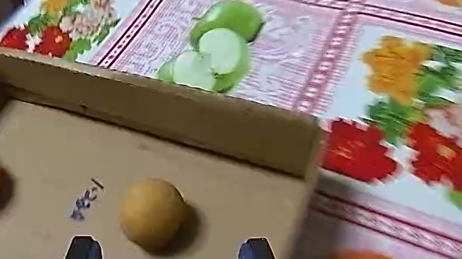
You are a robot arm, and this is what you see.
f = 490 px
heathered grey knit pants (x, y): Not in frame
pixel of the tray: column 153, row 95
